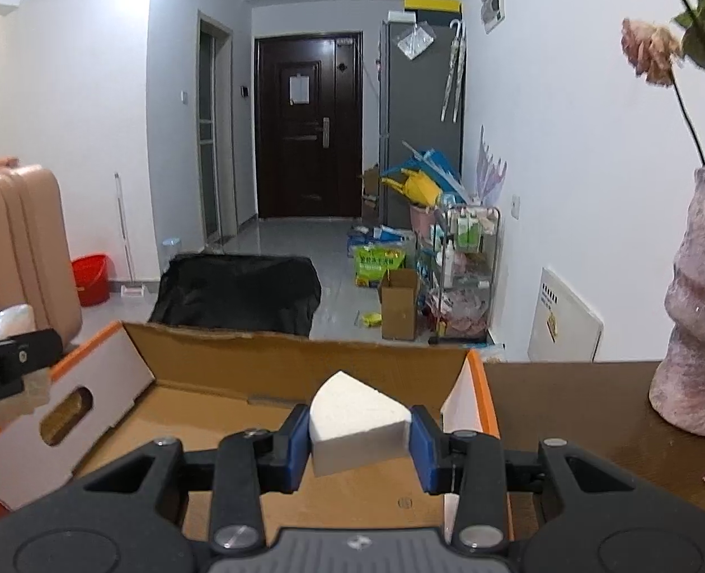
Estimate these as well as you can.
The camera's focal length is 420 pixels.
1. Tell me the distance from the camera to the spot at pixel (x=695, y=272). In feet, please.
0.9
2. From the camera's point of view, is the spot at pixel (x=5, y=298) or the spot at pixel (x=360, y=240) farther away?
spot at pixel (x=360, y=240)
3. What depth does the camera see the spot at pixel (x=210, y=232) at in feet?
11.7
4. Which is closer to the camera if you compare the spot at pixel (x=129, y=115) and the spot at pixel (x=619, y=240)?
spot at pixel (x=619, y=240)
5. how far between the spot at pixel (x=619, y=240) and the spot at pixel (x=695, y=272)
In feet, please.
2.1
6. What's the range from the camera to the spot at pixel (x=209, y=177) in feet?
11.4
